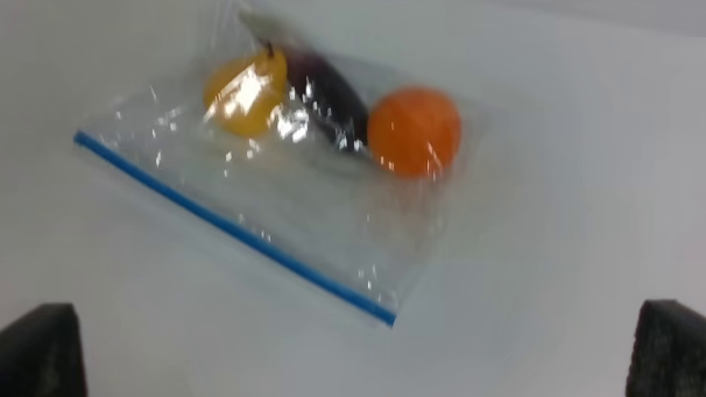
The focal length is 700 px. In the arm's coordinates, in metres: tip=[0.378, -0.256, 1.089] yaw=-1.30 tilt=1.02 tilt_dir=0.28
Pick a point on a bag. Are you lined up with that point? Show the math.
Bag: pixel (298, 203)
Where the gripper would land if lowered vertically: below the image
Error right in the image ≈ -0.033 m
Error up in the image ≈ 0.263 m
Image right, in the arm's axes = (cos(yaw), sin(yaw)) = (cos(-1.30), sin(-1.30)) = (0.267, -0.964)
Image up, in the arm's axes = (-sin(yaw), cos(yaw)) = (0.964, 0.267)
Move = error right * image right + error up * image up = -0.033 * (0.267, -0.964) + 0.263 * (0.964, 0.267) = (0.245, 0.102) m
Goal = tip + move = (0.378, -0.256) + (0.245, 0.102) = (0.623, -0.154) m
Distance to move = sqrt(0.245^2 + 0.102^2) = 0.265 m
Lined up (within 0.02 m)? 0.265 >= 0.02, so no
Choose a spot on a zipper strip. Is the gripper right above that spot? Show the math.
Zipper strip: pixel (228, 227)
Where the gripper would land if lowered vertically: below the image
Error right in the image ≈ -0.085 m
Error up in the image ≈ 0.236 m
Image right, in the arm's axes = (cos(yaw), sin(yaw)) = (cos(-1.30), sin(-1.30)) = (0.267, -0.964)
Image up, in the arm's axes = (-sin(yaw), cos(yaw)) = (0.964, 0.267)
Move = error right * image right + error up * image up = -0.085 * (0.267, -0.964) + 0.236 * (0.964, 0.267) = (0.205, 0.145) m
Goal = tip + move = (0.378, -0.256) + (0.205, 0.145) = (0.583, -0.111) m
Distance to move = sqrt(0.205^2 + 0.145^2) = 0.251 m
Lined up (within 0.02 m)? 0.251 >= 0.02, so no
